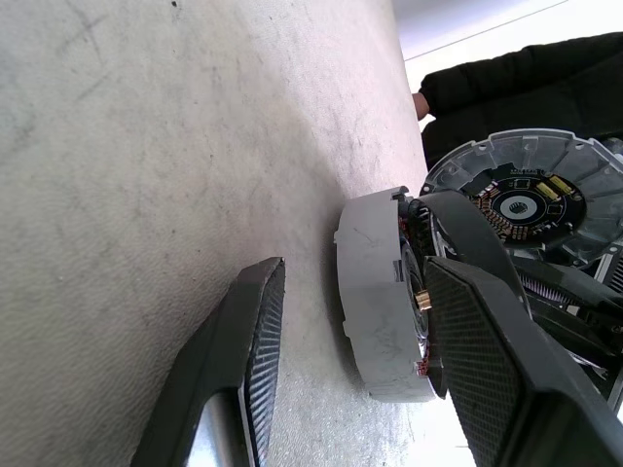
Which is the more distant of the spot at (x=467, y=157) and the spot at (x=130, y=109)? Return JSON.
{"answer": "spot at (x=467, y=157)"}
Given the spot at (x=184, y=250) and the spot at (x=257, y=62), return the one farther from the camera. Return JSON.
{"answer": "spot at (x=257, y=62)"}
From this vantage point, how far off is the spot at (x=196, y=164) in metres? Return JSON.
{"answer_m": 0.086}
